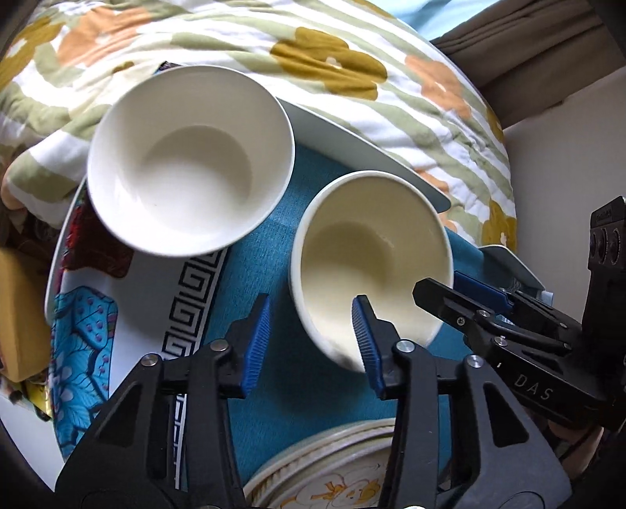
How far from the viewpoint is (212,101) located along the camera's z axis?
0.12m

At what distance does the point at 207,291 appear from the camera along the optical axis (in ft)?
0.45

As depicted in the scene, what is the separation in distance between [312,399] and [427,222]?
15.1cm

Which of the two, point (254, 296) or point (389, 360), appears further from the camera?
point (254, 296)

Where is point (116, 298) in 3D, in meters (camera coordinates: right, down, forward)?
(-0.125, 0.036, 0.113)

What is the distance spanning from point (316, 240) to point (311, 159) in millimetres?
68

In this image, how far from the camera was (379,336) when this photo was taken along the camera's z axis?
3.21 inches

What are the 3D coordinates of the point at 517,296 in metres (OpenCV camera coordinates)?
(0.150, 0.041, 0.126)

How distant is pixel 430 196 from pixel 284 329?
0.535ft

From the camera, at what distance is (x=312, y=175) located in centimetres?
17.4

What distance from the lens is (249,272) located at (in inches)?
5.93

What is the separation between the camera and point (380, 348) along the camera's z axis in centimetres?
7.5

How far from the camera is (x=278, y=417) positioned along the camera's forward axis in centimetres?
14.0

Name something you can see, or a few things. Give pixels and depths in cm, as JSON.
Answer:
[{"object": "cream bowl", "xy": [372, 262], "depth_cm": 16.0}, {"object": "white bowl", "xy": [187, 156], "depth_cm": 13.8}]

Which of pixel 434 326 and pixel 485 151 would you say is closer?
pixel 434 326

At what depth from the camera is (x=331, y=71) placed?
425 mm

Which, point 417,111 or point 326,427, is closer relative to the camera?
point 326,427
